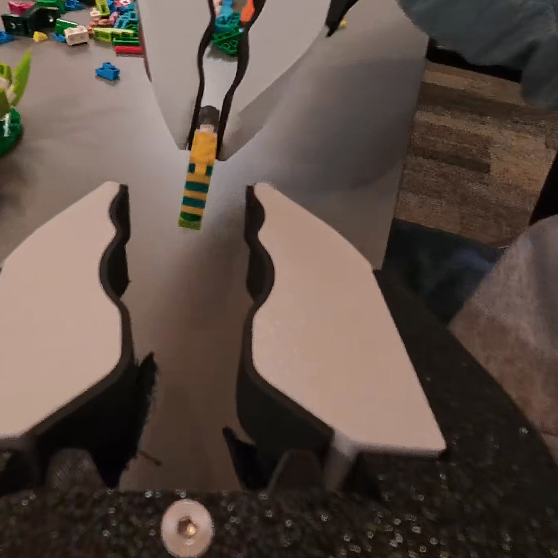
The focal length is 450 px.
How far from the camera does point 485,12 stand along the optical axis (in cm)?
24.4

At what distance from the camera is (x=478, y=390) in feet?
0.265

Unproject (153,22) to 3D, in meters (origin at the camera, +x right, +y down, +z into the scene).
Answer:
(-0.041, -0.083, 0.130)

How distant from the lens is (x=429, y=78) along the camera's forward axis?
1712mm

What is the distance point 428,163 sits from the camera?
1.421 meters

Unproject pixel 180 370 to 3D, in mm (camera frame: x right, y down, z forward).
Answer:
(-41, 35, 175)

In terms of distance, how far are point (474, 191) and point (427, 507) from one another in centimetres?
143.1

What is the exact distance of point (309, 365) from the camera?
0.078 metres

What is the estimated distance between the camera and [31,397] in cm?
6.4

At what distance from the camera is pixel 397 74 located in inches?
12.77

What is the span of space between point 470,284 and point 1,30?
0.411 m

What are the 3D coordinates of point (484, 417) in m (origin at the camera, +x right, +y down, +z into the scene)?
(0.028, 0.019, 0.077)

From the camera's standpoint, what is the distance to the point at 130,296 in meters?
0.189

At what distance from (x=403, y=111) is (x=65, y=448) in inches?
11.45

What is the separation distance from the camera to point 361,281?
0.097 meters
